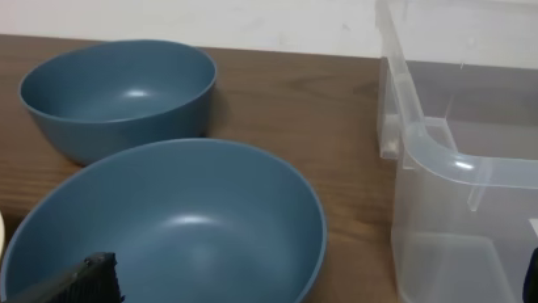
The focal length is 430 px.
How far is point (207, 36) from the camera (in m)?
0.606
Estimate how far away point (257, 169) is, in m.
0.304
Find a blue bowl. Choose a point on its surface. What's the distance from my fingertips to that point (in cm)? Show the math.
Where the fingertips would meet: at (310, 272), depth: about 9.5 cm
Blue bowl: at (117, 96), depth: about 46.2 cm
Ahead = object depth - fingertip depth = 46.2 - 9.5 = 36.7 cm
Right of the fingertips: about -21.3 cm
Down from the fingertips: about -6.1 cm
Total distance = sqrt(ahead^2 + right^2 + down^2) = sqrt(36.7^2 + (-21.3)^2 + (-6.1)^2) = 42.9 cm
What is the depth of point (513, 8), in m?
0.399
